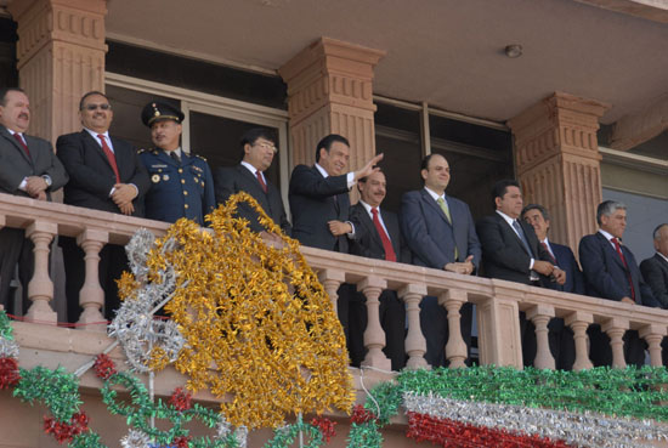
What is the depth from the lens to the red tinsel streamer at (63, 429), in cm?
849.2
